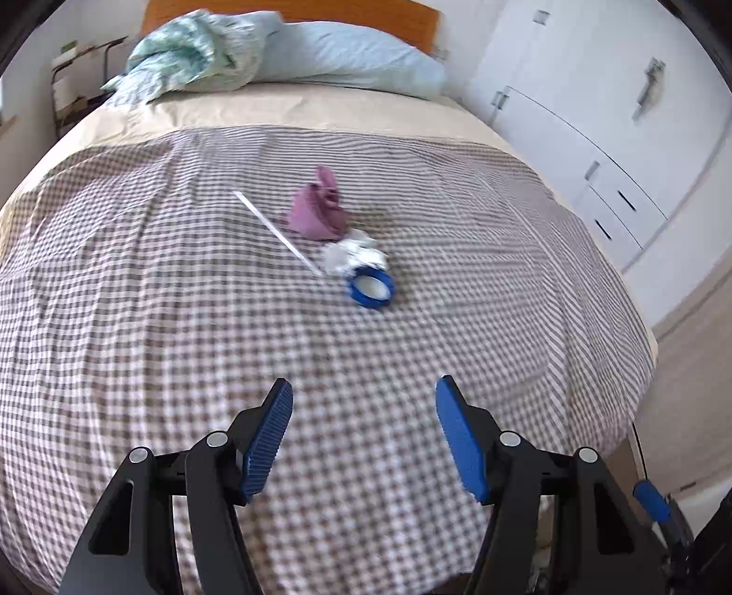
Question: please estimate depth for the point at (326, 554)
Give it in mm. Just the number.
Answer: 150

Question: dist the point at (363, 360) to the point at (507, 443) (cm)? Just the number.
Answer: 19.6

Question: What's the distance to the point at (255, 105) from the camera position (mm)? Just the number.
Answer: 633

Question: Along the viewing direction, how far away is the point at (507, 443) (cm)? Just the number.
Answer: 7.0

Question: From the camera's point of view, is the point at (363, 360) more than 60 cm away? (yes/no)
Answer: No.

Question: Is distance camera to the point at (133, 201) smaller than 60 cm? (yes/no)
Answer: Yes.

